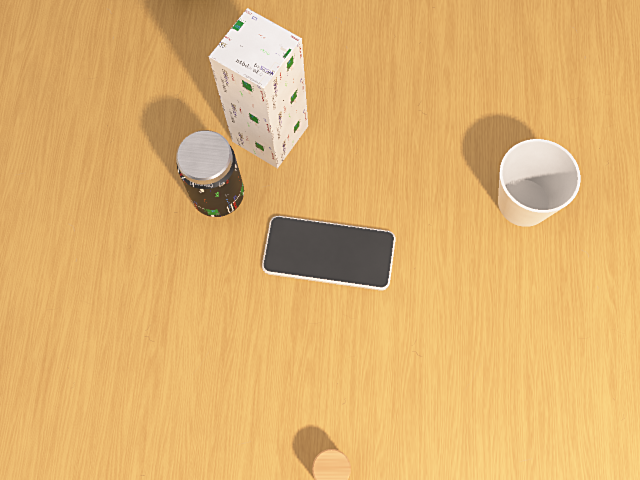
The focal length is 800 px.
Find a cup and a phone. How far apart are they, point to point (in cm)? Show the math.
Cup: at (536, 181), depth ≈ 97.5 cm
Phone: at (329, 253), depth ≈ 95.0 cm
Offset in the image plane ≈ 26.6 cm
Depth offset = 97.5 - 95.0 = 2.5 cm
Distance = √(offset in the image plane² + depth offset²) = √(26.6² + 2.5²) = 26.7 cm
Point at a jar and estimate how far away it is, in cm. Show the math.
Location: (210, 173)
Edge pixels: (184, 185), (236, 161)
Size in pixels = √((236 - 184)² + (185 - 161)²) = 57 px
Actual size ≈ 6.4 cm
Distance = focal length × actual size / size in pixels = 800 × 6.4 / 57 = 89.8 cm
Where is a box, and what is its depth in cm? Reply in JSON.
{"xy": [262, 86], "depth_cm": 80.9}
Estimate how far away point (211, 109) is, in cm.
102.4
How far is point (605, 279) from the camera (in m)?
0.94
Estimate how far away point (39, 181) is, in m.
1.00
